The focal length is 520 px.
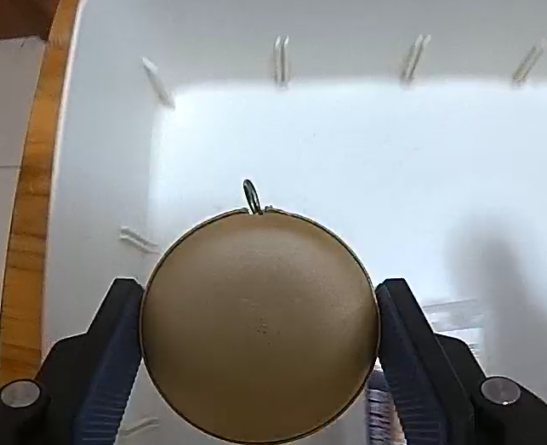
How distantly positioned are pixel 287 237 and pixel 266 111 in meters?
0.14

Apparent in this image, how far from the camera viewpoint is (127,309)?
0.320 feet

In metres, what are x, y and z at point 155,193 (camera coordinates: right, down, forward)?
(-0.050, -0.012, 0.218)

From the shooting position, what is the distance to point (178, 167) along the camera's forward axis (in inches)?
8.79

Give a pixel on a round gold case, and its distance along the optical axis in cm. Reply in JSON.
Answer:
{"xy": [259, 328], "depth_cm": 9.4}

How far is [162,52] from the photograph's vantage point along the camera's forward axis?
0.650ft

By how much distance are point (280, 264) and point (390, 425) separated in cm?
10.2

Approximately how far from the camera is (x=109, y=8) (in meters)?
0.16

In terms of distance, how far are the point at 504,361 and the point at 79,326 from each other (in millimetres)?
166

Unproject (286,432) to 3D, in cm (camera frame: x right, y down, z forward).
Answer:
(0.3, 4.3, 10.0)

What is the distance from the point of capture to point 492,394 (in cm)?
7.4

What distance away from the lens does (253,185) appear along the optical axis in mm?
218

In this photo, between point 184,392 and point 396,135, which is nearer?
point 184,392

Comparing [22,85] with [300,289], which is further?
[22,85]

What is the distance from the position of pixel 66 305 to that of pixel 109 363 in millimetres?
58

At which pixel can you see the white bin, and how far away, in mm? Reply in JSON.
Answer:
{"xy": [117, 116], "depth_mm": 177}

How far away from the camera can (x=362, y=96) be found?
0.749 ft

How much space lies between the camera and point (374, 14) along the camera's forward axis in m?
0.18

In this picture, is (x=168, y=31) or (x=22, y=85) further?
(x=22, y=85)
